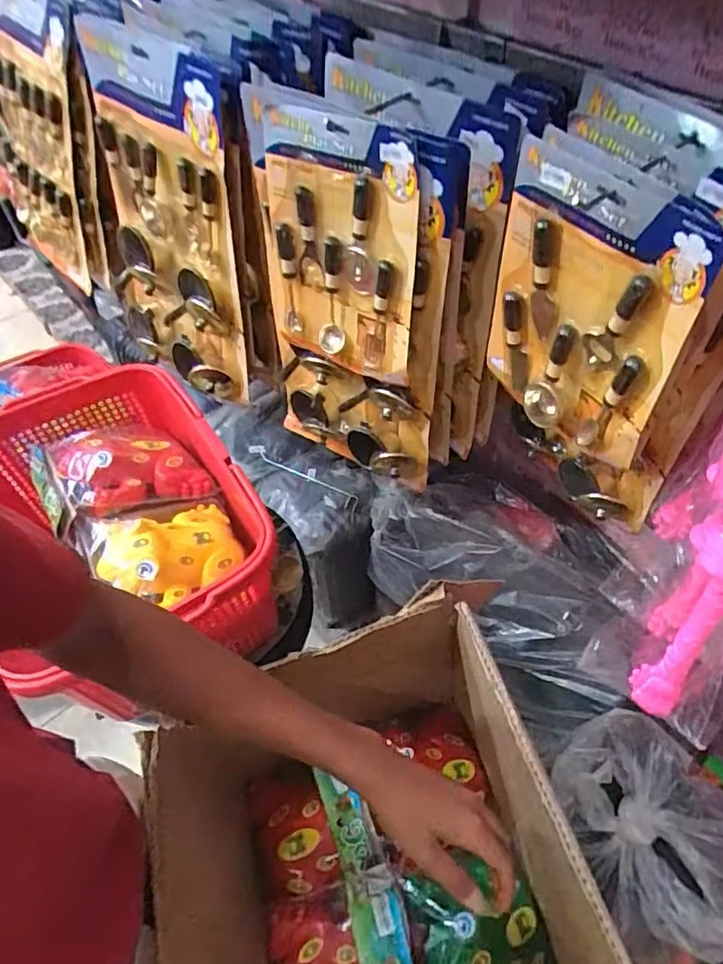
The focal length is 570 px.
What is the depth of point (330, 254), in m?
0.657
